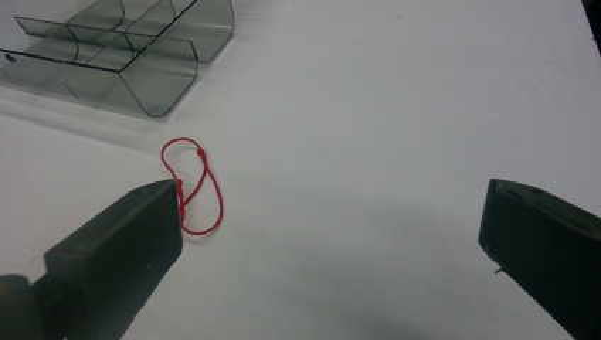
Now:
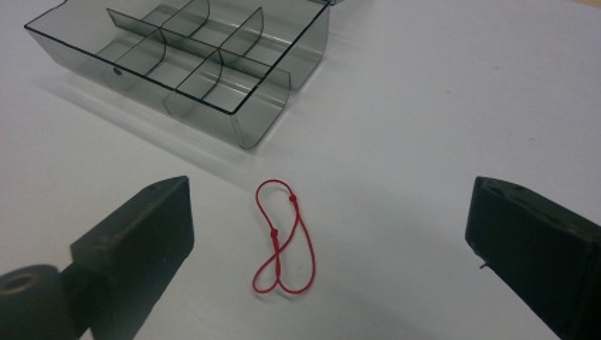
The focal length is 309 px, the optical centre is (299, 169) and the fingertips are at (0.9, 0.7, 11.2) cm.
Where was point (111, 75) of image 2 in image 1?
[11, 69]
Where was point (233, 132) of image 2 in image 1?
[131, 96]
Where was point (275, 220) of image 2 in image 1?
[182, 174]
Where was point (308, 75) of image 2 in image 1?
[219, 49]
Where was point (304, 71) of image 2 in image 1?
[214, 46]
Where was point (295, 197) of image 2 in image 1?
[203, 151]
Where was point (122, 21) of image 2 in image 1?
[34, 28]
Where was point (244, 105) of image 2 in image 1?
[133, 63]
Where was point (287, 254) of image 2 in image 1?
[193, 202]
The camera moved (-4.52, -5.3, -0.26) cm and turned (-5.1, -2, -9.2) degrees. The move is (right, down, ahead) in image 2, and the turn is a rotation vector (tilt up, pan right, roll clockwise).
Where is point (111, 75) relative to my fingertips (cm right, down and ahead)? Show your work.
Match in image 1: (11, 69)
Lens distortion: small
Without the rotation = (11, 69) rotated by (5.1, 2, 9.2) degrees = (41, -4)
Shift in y = -4 - 75 = -79 px
Pixels from centre = -4 - 169 = -173 px
Depth = (focal length * move down - pixels from centre * move ahead) / shift = (309 * (-5.3) - (-173) * (-0.26)) / (-79) = (-1637.7 - 44.98) / (-79) = -1682.68 / (-79) = 21.3 cm
Right of the camera = (x - centre x) * depth / focal length = (111 - 299) * 21.3 / 309 = -13.0 cm
Down from the camera = (y - centre y) * depth / focal length = (75 - 169) * 21.3 / 309 = -6.5 cm
From the fingertips = (right, down, depth) - fingertips = (-13.0, -6.5, 21.3) - (0.9, 0.7, 11.2) = (-13.9, -7.2, 10.1) cm
If I closed now, would that point be between the fingertips? no
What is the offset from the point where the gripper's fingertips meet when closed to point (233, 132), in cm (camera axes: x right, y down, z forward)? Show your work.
Match in image 1: (131, 96)
Lens distortion: small
Without the rotation = (131, 96) rotated by (5.1, 2, 9.2) degrees = (156, 42)
Shift in y = 42 - 132 = -90 px
Pixels from centre = 42 - 169 = -127 px
Depth = (focal length * move down - pixels from centre * move ahead) / shift = (309 * (-5.3) - (-127) * (-0.26)) / (-90) = (-1637.7 - 33.02) / (-90) = -1670.72 / (-90) = 18.6 cm
Right of the camera = (x - centre x) * depth / focal length = (233 - 299) * 18.6 / 309 = -4.0 cm
Down from the camera = (y - centre y) * depth / focal length = (132 - 169) * 18.6 / 309 = -2.2 cm
From the fingertips = (right, down, depth) - fingertips = (-4.0, -2.2, 18.6) - (0.9, 0.7, 11.2) = (-4.9, -2.9, 7.4) cm
If I closed now, would that point be between the fingertips? no
